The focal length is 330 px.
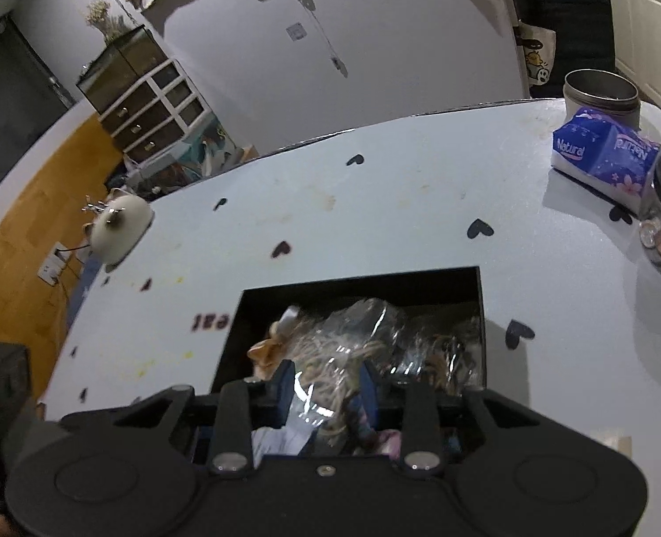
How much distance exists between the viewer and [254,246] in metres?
0.45

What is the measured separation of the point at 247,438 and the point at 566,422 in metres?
0.23

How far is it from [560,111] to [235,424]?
531 mm

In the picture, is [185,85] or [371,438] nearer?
[371,438]

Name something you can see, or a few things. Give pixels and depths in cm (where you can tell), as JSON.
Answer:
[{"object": "tissue pack", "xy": [604, 155]}, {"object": "clear bag", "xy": [344, 332]}, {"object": "white table", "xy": [410, 200], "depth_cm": 37.2}]

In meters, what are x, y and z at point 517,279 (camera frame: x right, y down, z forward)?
(0.165, 0.008, 0.257)

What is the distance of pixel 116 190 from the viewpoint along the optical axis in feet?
2.10

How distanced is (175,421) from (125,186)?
1.45 m

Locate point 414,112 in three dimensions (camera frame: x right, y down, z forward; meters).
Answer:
(0.299, -0.559, 1.055)

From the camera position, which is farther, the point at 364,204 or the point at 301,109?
the point at 301,109

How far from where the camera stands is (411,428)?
6.6 centimetres

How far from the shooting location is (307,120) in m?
1.18

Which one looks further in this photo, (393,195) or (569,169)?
(393,195)

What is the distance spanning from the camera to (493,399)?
76 millimetres

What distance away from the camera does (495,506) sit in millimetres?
38

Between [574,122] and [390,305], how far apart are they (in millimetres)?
289

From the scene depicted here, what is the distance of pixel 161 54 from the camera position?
949mm

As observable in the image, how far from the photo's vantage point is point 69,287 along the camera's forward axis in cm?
105.6
